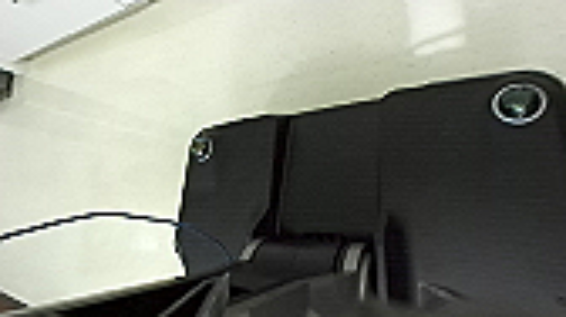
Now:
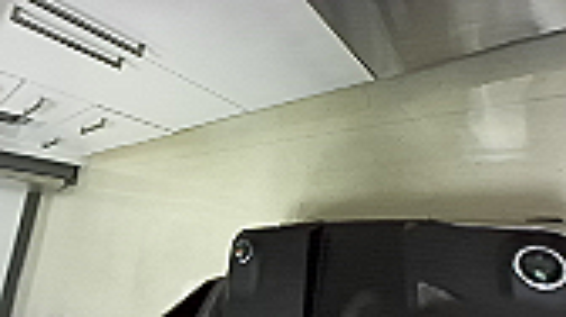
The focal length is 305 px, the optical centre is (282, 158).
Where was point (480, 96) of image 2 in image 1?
out of view
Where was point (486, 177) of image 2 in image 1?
[451, 74]
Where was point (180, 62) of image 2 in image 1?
out of view
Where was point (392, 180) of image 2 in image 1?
[358, 88]
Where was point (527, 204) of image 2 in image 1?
hidden
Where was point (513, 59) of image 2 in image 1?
out of view
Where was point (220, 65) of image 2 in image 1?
out of view
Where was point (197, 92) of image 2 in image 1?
out of view
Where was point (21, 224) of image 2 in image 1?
out of view
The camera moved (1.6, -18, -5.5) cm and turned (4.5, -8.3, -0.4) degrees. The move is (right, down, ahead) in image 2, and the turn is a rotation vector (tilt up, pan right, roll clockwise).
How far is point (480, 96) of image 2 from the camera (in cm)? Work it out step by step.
Match in image 1: out of view, so can't triangulate
Estimated depth ≈ 74.8 cm
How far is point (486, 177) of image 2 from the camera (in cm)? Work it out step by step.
Match in image 1: (451, 74)
Lens distortion: small
Without the rotation = (451, 74) rotated by (-4.5, 8.3, 0.4) degrees = (511, 94)
Disparity in y = 94 − 177 = -83 px
Pixels from centre = 94 − 158 = -64 px
Depth = (focal length × move down − pixels from centre × move ahead) ÷ disparity = (305 × (-18) − (-64) × (-5.5)) ÷ (-83) = (-5490 − 352) ÷ (-83) = -5842 ÷ (-83) = 70.4 cm
